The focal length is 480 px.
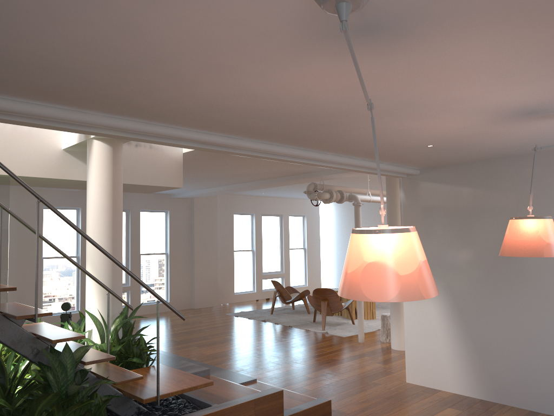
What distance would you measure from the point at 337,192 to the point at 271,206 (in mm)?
6186

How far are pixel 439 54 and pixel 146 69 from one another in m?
1.25

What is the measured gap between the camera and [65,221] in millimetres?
2945

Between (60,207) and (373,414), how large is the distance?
763 cm

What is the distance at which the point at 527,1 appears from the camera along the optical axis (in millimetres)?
1554

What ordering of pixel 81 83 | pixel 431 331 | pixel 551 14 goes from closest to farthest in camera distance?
pixel 551 14, pixel 81 83, pixel 431 331

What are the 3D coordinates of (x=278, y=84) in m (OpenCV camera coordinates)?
(0.01, -0.60, 2.34)

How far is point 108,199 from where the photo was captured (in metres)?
4.47

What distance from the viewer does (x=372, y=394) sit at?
4.91 m

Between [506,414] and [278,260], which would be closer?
[506,414]

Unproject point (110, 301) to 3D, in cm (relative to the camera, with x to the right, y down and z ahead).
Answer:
(-153, 86, 442)

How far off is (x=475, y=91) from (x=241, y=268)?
10668 millimetres

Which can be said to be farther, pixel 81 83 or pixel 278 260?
pixel 278 260

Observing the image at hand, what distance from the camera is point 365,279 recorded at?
1624 mm

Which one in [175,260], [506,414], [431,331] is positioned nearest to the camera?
[506,414]

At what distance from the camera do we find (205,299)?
38.3 feet

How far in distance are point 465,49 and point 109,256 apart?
239 cm

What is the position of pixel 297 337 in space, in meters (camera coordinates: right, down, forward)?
(0.33, 2.12, 7.84)

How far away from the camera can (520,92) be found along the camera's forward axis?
2538 millimetres

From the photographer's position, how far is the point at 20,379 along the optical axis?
10.7 feet

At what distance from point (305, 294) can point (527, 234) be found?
7763 millimetres

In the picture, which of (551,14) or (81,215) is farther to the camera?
(81,215)

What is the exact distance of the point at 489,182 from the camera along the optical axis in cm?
472
